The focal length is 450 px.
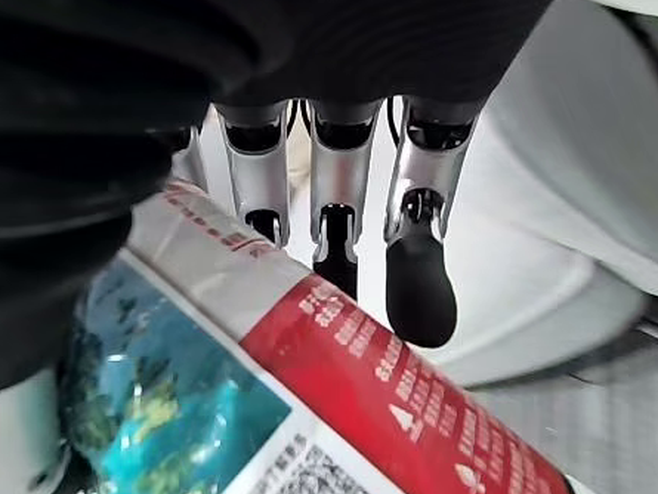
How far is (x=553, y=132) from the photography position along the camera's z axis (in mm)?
397

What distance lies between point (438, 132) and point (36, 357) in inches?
3.99

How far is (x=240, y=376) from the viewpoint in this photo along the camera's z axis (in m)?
0.072

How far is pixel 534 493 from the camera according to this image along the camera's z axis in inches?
2.89

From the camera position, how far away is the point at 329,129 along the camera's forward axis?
126mm

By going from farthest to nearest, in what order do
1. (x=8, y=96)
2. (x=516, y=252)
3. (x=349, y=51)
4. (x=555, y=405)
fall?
1. (x=555, y=405)
2. (x=516, y=252)
3. (x=349, y=51)
4. (x=8, y=96)

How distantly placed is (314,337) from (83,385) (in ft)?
0.134

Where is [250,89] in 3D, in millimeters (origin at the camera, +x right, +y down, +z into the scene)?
(-12, -25, 70)

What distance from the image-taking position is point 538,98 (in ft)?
1.326

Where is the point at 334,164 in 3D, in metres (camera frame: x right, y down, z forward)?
(0.001, -0.025, 0.137)

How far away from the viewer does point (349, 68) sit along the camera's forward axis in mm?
66

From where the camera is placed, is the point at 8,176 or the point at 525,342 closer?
the point at 8,176

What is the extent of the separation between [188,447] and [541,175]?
0.373 metres

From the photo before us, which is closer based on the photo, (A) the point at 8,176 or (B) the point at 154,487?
(A) the point at 8,176

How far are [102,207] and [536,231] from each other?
41.2 centimetres

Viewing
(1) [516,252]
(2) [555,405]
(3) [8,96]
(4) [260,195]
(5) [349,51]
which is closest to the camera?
(3) [8,96]

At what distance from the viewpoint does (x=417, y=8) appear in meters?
0.058

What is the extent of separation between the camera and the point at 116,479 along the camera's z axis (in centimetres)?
7.0

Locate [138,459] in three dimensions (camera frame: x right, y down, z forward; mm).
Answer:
(-30, 34, 69)

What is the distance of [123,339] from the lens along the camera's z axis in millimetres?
77

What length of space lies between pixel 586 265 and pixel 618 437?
12.96 inches

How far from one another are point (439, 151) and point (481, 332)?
421 millimetres
